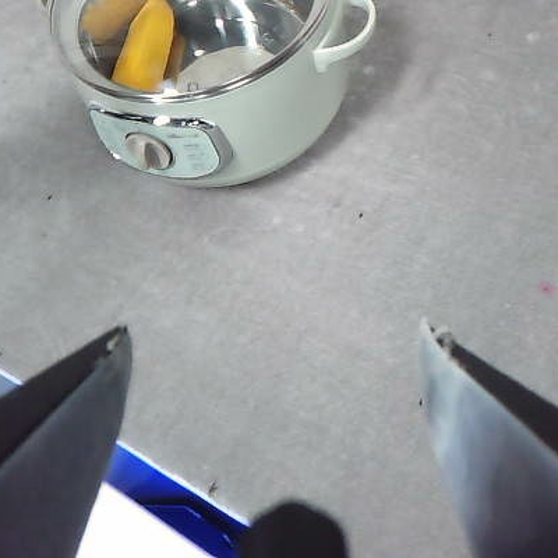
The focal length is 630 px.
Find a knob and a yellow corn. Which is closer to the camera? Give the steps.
Knob: at (151, 152), depth: about 49.9 cm
Yellow corn: at (141, 59), depth: about 55.9 cm
Compare the depths: 49.9 < 55.9
Closer: knob
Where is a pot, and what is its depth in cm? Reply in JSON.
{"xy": [197, 20], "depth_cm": 60.4}
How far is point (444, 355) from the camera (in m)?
0.12
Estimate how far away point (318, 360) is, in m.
0.49
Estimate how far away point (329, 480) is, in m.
0.44
